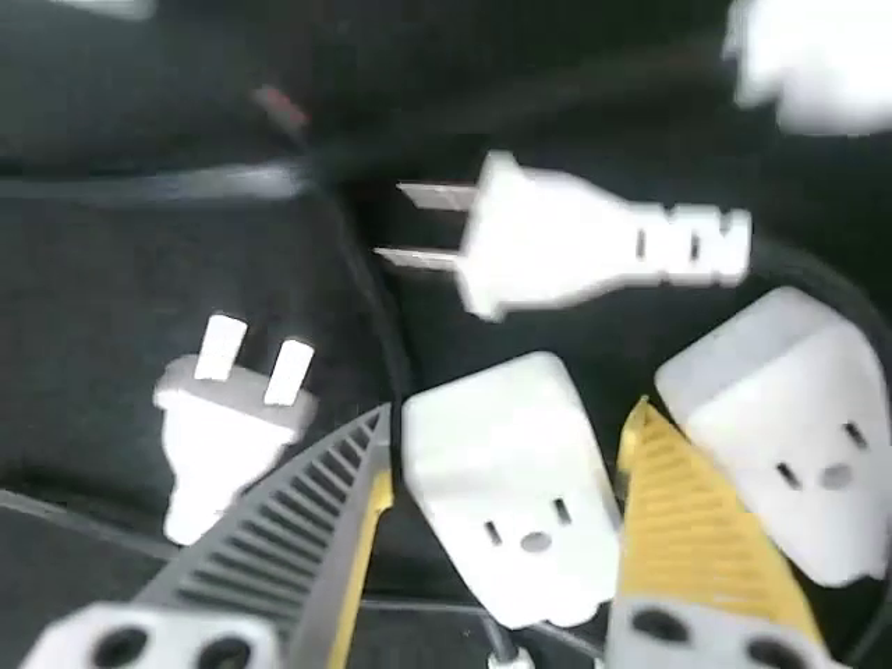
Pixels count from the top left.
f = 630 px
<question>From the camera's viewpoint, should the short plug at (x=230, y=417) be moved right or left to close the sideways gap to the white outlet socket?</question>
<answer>right</answer>
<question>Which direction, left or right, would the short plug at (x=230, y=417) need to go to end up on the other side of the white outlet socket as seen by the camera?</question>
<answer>right</answer>
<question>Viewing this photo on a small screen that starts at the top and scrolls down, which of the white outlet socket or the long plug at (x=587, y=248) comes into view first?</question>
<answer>the long plug</answer>
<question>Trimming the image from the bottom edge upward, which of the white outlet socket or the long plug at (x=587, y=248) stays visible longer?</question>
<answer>the long plug</answer>
